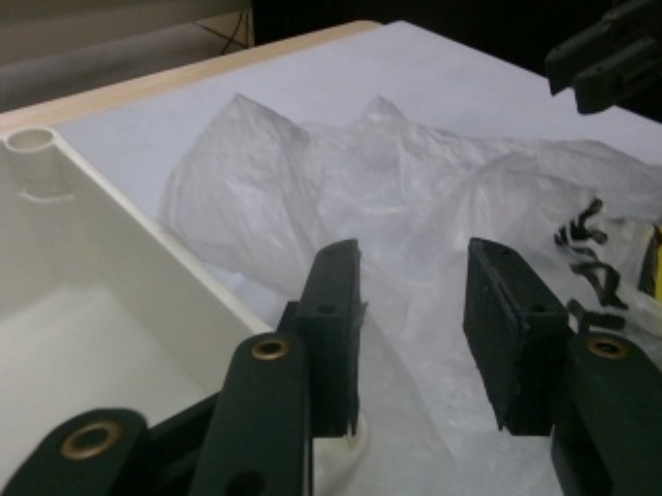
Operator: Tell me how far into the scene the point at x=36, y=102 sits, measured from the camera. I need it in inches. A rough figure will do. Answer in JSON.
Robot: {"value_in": 59}
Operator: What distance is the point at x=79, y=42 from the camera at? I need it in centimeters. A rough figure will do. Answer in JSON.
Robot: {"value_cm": 138}
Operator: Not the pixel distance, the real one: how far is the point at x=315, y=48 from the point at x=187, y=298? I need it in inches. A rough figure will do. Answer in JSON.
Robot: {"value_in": 16}
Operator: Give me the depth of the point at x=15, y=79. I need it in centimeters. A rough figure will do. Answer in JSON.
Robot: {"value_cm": 158}
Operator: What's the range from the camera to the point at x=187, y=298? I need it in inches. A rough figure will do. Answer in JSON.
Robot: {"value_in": 6}
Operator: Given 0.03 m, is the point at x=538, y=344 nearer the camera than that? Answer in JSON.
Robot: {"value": false}
